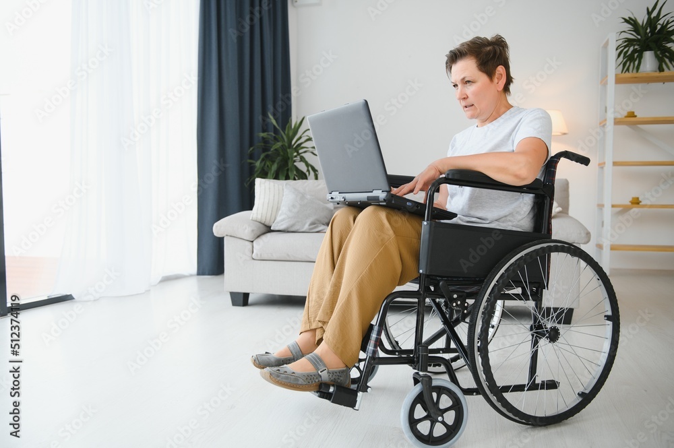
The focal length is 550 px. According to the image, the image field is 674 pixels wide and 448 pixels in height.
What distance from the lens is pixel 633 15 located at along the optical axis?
4.23m

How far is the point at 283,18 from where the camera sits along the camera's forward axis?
4656 mm

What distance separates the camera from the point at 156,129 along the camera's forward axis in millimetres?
3557

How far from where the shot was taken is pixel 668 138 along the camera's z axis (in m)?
4.25

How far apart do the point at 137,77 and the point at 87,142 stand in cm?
61

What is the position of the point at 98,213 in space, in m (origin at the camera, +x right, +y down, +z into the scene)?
(-1.32, -0.06, 3.03)

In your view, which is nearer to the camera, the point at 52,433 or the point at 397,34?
the point at 52,433

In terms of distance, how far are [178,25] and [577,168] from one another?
3.21m

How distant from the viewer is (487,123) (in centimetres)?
158

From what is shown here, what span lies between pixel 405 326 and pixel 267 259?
82 centimetres

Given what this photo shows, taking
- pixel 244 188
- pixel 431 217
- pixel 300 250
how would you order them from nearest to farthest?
pixel 431 217 < pixel 300 250 < pixel 244 188

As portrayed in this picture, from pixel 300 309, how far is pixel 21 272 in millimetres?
1560

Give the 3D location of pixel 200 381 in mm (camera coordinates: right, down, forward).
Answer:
(-428, 495, 1725)

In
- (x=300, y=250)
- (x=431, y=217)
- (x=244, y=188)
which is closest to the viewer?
(x=431, y=217)

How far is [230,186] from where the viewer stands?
4.05 meters

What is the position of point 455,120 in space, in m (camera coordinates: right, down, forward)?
(1.00, -0.86, 4.61)

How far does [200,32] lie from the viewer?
3.85m

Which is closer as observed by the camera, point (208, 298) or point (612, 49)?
point (208, 298)

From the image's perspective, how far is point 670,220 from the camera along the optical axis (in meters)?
4.27

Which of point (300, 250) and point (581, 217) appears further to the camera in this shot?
point (581, 217)

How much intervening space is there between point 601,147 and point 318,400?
3.61m

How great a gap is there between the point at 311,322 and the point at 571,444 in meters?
0.69

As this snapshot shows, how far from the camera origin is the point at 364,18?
15.5ft
